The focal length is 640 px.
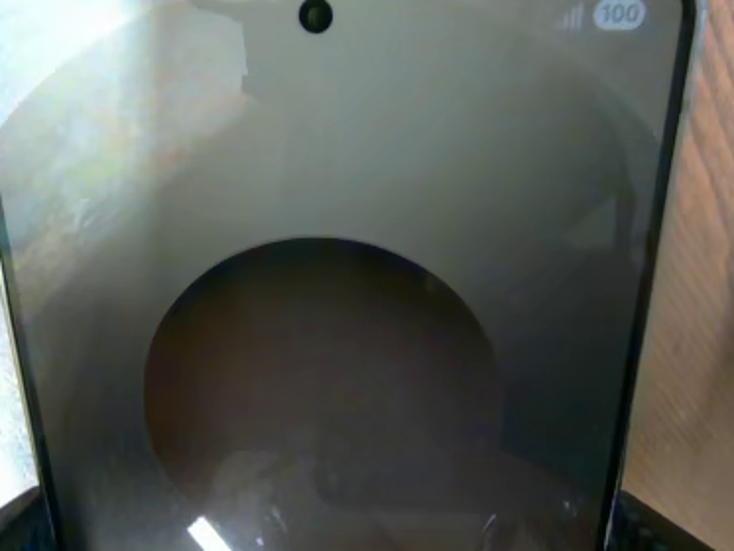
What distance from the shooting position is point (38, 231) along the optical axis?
0.249 feet

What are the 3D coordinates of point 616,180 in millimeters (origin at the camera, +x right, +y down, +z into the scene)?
(29, -11, 76)

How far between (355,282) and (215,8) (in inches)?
1.36

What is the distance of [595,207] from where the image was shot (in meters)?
0.077

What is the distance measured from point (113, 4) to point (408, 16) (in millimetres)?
32

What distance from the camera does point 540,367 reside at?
8.3cm

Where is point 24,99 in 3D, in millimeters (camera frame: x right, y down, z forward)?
(-39, -20, 71)

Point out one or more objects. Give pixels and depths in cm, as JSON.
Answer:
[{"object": "phone", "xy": [321, 341], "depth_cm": 8.1}]

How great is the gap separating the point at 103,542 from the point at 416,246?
6.2 centimetres

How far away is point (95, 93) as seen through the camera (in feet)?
0.235

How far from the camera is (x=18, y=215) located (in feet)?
0.247

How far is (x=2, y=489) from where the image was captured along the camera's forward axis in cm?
18.9

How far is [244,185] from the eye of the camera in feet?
0.247

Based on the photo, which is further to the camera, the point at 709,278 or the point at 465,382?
the point at 709,278

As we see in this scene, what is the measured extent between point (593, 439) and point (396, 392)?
0.028 metres

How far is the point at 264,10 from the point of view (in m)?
0.069
